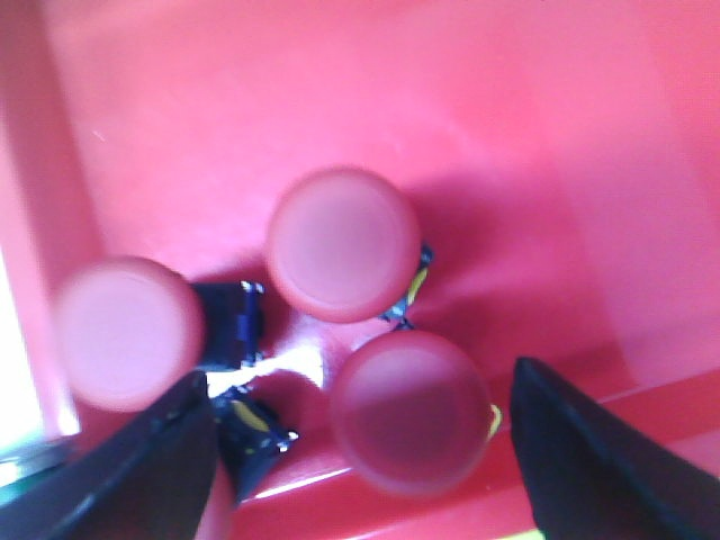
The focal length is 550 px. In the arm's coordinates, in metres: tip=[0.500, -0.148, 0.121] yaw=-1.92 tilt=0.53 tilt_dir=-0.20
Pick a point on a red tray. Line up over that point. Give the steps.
Red tray: at (546, 132)
Spot straight below the gripper: (376, 401)
Gap right in the picture ≈ 0.061 m
Gap up in the picture ≈ 0.092 m
Picture right, in the arm's axes = (cos(yaw), sin(yaw)) = (cos(-1.92), sin(-1.92)) = (-0.342, -0.940)
Picture up, in the arm's axes = (-sin(yaw), cos(yaw)) = (0.940, -0.342)
Move = gap right × picture right + gap up × picture up = 0.061 × (-0.342, -0.940) + 0.092 × (0.940, -0.342) = (0.066, -0.089) m
Goal = tip + move = (0.500, -0.148) + (0.066, -0.089) = (0.566, -0.237) m
Distance to move = √(0.066² + (-0.089)²) = 0.111 m
Lined up before moving (within 0.02 m)? 0.111 ≥ 0.02, so no
